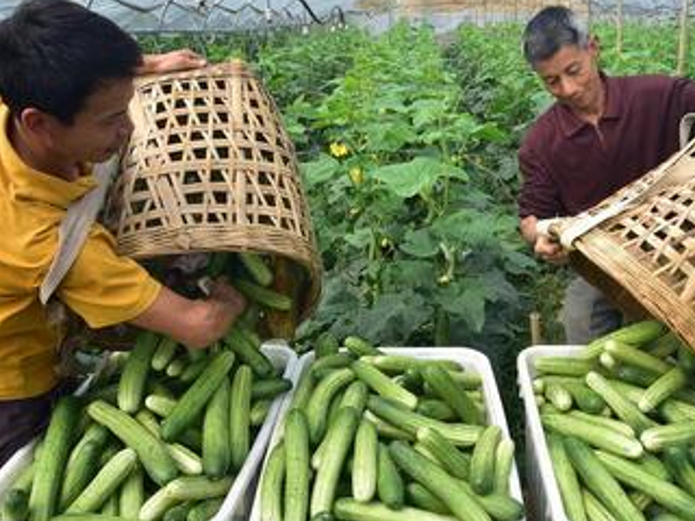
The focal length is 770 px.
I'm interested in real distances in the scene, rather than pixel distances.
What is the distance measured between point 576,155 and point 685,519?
1985 mm

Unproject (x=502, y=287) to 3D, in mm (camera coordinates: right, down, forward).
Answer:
(780, 134, 3785)

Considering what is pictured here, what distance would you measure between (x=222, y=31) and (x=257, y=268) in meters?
16.2

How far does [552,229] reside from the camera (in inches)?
97.2

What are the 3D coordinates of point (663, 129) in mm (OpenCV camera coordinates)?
(1483, -617, 3493)

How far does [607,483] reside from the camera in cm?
221

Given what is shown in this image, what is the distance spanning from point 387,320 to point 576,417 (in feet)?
3.89

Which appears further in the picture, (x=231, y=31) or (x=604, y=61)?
(x=231, y=31)

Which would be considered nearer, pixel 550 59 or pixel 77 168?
pixel 77 168

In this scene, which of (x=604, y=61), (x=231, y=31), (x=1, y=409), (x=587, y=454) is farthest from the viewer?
(x=231, y=31)

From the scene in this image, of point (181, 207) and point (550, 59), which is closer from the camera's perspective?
point (181, 207)

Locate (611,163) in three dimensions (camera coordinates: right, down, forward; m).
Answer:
(1.26, -0.46, 3.56)

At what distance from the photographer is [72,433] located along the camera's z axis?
2.61 metres

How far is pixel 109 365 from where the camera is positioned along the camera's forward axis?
3036mm

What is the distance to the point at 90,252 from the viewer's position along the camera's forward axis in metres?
2.18

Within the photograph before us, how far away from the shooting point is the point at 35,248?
86.8 inches

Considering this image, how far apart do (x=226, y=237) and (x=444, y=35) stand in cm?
3489

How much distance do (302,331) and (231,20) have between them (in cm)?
1907

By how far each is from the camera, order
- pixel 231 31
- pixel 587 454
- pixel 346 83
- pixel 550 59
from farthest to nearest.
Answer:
pixel 231 31 > pixel 346 83 > pixel 550 59 > pixel 587 454

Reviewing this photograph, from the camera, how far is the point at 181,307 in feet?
7.67

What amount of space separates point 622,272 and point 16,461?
6.54 feet

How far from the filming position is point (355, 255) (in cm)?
464

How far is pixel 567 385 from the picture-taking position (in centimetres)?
271
